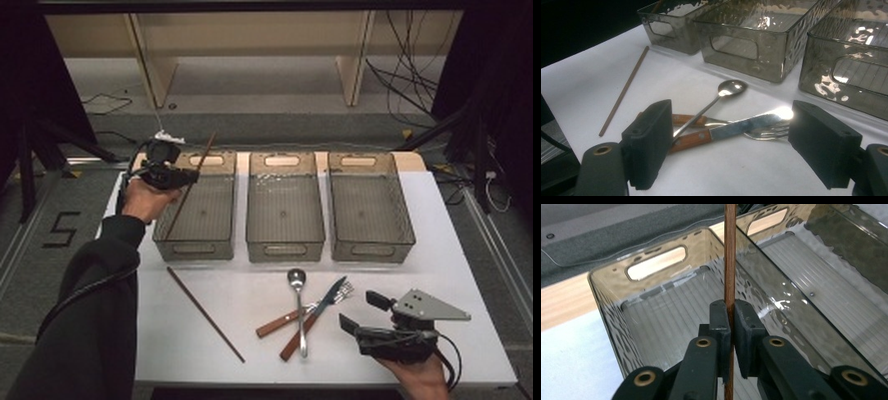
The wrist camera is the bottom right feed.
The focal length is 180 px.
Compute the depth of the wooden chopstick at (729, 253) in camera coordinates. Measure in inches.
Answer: roughly 3.6 inches
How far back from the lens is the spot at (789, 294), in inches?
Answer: roughly 7.9 inches
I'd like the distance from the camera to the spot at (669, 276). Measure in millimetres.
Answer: roughly 271 millimetres
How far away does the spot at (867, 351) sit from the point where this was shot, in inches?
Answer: roughly 9.3 inches
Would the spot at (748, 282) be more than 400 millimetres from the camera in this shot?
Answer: no
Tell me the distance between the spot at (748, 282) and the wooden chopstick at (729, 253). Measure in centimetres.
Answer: roughly 11.8 centimetres
